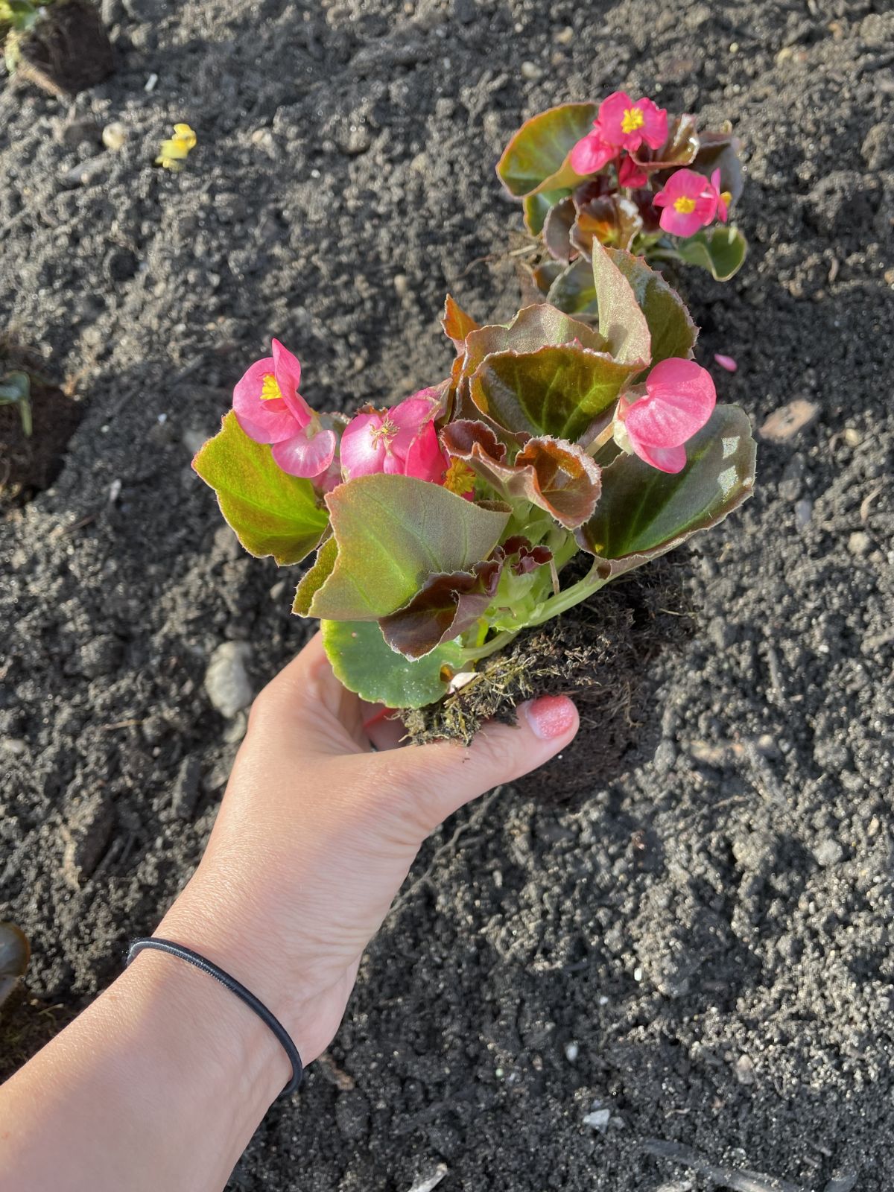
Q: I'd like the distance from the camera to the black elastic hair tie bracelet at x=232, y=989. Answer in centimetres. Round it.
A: Estimated at 41cm.
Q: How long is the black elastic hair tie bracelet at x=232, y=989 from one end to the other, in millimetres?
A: 64mm, roughly.
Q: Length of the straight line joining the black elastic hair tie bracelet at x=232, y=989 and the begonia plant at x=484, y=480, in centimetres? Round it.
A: Roughly 19cm in a straight line.
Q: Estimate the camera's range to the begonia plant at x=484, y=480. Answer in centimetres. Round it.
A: About 35cm from the camera.
